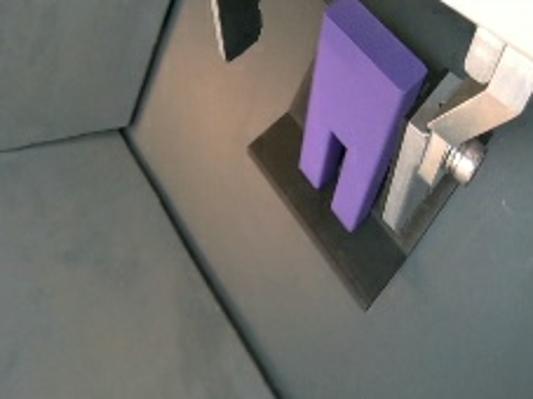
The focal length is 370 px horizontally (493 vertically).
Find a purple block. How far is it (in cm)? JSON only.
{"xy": [367, 80], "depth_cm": 17.5}
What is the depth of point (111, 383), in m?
0.310
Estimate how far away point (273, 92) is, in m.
0.297
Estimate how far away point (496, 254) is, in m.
0.219
